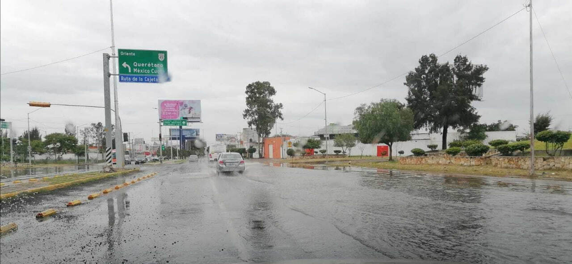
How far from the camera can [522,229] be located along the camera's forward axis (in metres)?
6.67

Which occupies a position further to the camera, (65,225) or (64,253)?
(65,225)

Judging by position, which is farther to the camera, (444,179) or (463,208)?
(444,179)

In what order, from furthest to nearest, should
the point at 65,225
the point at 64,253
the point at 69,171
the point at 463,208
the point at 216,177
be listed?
the point at 69,171, the point at 216,177, the point at 463,208, the point at 65,225, the point at 64,253

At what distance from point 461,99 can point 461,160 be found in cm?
2512

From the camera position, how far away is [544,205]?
9289 millimetres

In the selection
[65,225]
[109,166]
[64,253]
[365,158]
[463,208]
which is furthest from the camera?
[365,158]

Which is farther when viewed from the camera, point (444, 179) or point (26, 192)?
point (444, 179)

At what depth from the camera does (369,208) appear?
9031mm

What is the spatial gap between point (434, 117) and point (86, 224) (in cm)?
5158

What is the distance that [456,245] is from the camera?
18.8 feet

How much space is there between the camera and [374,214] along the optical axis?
8258mm

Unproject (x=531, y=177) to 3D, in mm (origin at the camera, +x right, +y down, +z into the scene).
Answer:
(13066, 2418, 18953)

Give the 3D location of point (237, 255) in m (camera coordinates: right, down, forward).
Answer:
(-0.70, 1.81, 5.20)

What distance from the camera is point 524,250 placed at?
5.40 m

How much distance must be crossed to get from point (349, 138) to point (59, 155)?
50.0 meters

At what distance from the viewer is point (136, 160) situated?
5631cm

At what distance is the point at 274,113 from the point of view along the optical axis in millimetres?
69188

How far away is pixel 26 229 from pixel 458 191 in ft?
40.8

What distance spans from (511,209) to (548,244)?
3307 mm

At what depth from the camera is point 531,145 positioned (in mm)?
19484

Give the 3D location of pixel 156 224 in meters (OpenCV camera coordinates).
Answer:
(-2.67, 1.91, 7.31)

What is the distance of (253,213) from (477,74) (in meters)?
52.2
